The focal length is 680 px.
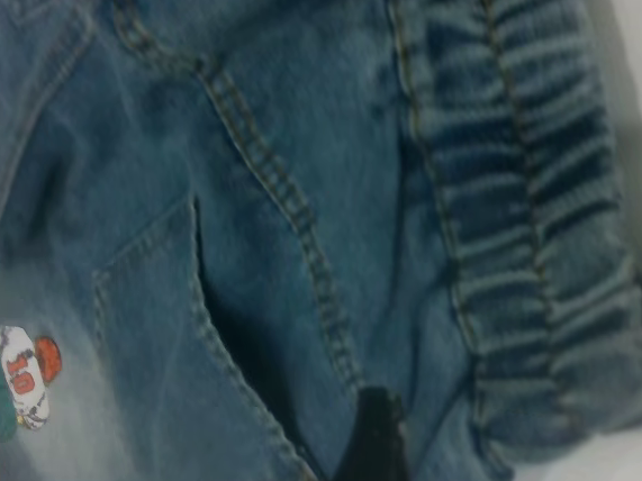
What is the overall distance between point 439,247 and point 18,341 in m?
0.30

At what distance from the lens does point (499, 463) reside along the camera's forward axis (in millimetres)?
141

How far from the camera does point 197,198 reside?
8.35 inches

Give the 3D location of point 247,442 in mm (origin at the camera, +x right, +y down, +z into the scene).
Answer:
(-25, 68, 230)

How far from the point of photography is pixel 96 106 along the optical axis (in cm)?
24.4

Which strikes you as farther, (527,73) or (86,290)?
(86,290)

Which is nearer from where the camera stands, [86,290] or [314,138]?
[314,138]

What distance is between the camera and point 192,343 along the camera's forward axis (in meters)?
0.23

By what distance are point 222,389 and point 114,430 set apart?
0.11 m

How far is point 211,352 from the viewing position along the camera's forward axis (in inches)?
8.87

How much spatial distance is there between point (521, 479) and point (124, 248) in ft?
0.57

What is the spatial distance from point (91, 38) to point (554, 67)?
15.3cm

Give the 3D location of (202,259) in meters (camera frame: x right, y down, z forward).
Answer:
(-0.038, 0.006, 0.218)

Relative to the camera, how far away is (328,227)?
0.601 ft

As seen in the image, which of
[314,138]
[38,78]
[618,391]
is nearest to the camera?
[618,391]

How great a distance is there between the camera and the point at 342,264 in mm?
182

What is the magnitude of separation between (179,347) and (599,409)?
0.527ft

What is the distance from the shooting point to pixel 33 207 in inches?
11.99

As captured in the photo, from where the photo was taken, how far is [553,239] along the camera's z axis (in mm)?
132

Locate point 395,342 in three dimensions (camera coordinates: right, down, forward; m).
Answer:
(0.019, 0.026, 0.172)

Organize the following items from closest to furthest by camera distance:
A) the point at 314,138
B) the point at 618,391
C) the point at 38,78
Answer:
the point at 618,391, the point at 314,138, the point at 38,78

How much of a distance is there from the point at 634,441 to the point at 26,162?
248 mm
